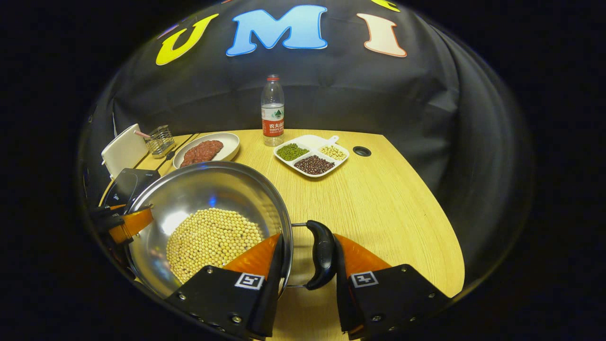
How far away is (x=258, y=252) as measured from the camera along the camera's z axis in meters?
0.100

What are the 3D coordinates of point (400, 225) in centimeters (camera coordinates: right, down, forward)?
(17.3, 10.4, 21.9)

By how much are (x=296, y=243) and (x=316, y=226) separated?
8.9cm

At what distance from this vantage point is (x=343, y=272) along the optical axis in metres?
0.075

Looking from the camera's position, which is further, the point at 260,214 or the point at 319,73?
the point at 319,73

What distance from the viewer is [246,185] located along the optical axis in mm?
204

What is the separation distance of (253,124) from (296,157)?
0.287 meters

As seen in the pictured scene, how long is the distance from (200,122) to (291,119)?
389 millimetres

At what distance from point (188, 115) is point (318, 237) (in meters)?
0.695

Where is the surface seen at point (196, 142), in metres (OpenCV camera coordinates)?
(-0.349, -0.116, 0.390)

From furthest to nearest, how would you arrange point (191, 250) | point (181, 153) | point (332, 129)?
point (332, 129)
point (181, 153)
point (191, 250)

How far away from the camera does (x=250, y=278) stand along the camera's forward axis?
0.063 meters

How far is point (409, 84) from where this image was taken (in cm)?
36.5

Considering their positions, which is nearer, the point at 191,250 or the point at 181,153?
the point at 191,250

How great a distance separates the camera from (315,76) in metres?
0.401

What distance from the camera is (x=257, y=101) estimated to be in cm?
45.8

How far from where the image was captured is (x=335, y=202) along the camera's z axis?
265 mm
